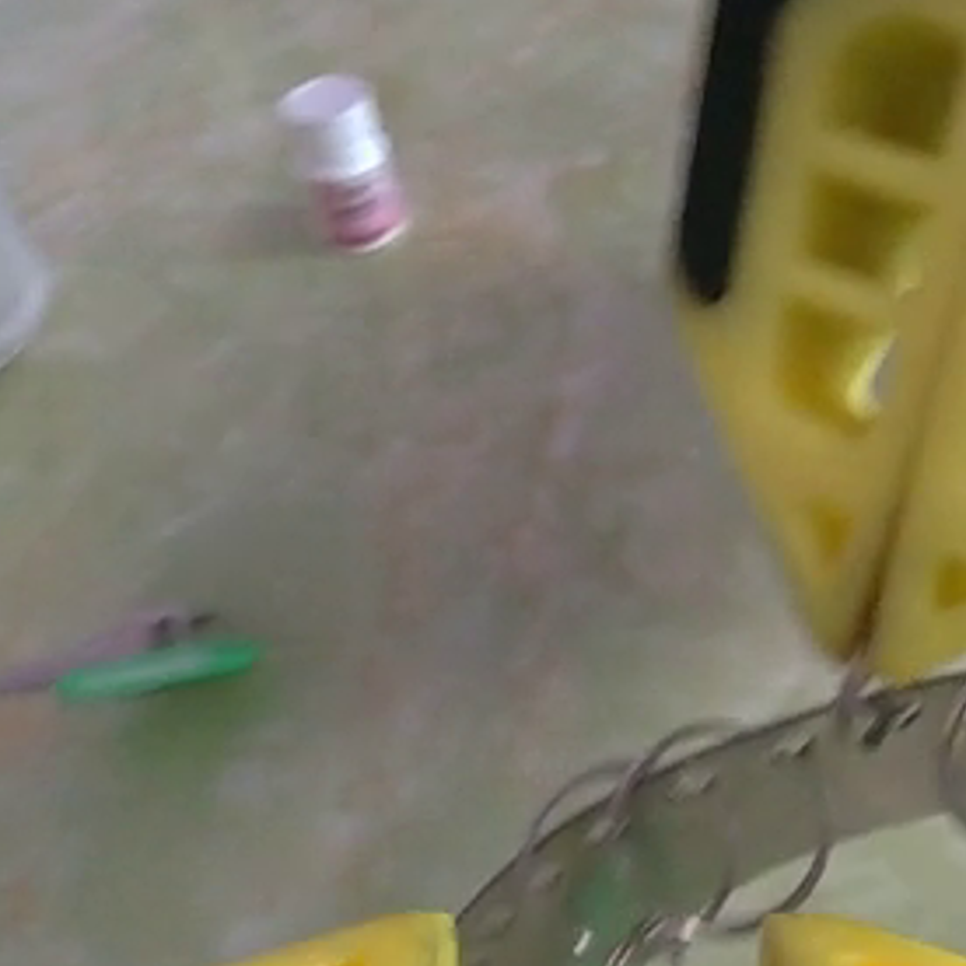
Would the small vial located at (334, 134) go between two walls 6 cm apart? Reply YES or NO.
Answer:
YES
